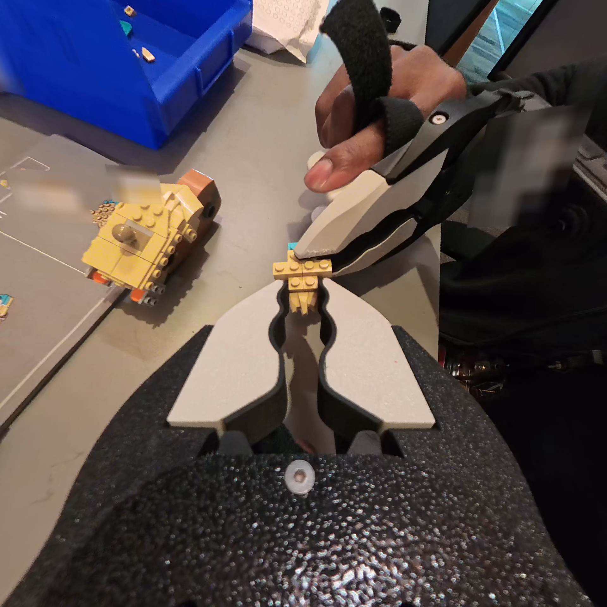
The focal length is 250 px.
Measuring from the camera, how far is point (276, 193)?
9.77 inches

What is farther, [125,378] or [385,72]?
[125,378]

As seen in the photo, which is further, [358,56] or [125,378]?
[125,378]

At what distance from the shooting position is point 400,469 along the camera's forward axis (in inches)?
1.98

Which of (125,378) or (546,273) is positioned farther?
(546,273)

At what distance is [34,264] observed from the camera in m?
0.167

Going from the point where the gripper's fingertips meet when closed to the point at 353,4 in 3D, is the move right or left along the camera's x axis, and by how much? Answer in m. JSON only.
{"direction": "right", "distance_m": 0.022}

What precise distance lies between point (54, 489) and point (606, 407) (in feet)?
1.070

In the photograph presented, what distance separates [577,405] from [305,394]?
0.188 metres

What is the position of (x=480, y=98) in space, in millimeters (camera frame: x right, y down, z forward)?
(87, -101, 125)

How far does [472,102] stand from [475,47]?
3851 mm

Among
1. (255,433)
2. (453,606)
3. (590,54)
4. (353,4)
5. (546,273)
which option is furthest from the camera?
(590,54)

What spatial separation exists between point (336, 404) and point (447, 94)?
18.5 cm

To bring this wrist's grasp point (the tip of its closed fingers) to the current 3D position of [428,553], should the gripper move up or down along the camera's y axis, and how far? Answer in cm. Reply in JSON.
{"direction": "down", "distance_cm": 5.0}

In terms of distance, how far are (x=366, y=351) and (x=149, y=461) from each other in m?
0.064

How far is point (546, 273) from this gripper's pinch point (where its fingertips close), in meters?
0.232

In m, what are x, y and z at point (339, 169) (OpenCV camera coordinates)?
(0.018, -0.068, 0.130)

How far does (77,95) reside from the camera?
19.8 cm

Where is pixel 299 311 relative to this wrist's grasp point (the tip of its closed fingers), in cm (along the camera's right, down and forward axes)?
(-0.3, 1.8, 6.4)

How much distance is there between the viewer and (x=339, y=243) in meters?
0.134

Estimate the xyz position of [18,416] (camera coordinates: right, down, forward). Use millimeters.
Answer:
(-157, 62, 140)

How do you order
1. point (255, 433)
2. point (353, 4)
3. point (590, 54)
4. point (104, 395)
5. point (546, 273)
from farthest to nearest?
point (590, 54)
point (546, 273)
point (104, 395)
point (353, 4)
point (255, 433)

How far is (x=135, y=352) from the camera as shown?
16.6 centimetres

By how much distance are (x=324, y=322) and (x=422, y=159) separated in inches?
3.64

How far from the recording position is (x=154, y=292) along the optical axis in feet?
0.517

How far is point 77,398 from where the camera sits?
0.150 metres

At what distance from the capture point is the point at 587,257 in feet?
0.450
